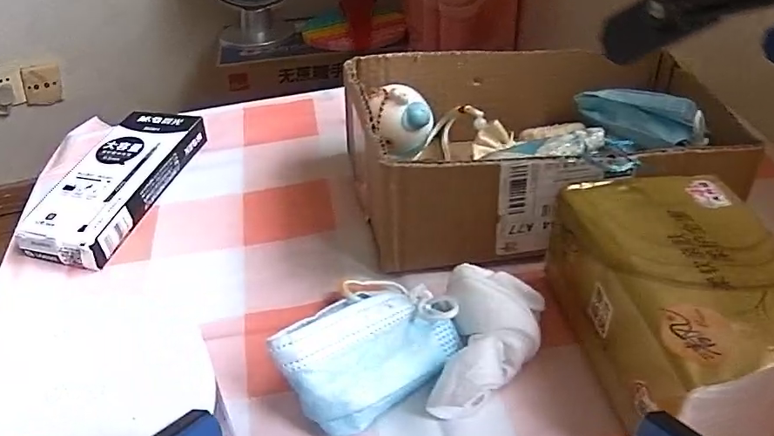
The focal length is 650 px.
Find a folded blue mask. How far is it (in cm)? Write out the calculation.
Position in the image: (362, 363)
Opposite edges: (337, 302), (406, 395)
Apparent size = √((406 - 337)² + (395 - 302)²) = 116 px
Physical size ≈ 4.8 cm
Depth = focal length · physical size / apparent size = 650 · 4.8 / 116 = 26.9 cm
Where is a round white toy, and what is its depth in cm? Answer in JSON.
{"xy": [406, 119], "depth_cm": 37.6}
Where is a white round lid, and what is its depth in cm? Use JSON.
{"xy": [88, 384], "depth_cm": 19.5}
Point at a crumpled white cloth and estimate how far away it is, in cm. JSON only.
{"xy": [493, 341], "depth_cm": 26.5}
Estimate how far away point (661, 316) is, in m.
0.236
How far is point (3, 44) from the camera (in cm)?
106.2
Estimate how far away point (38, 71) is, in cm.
112.4
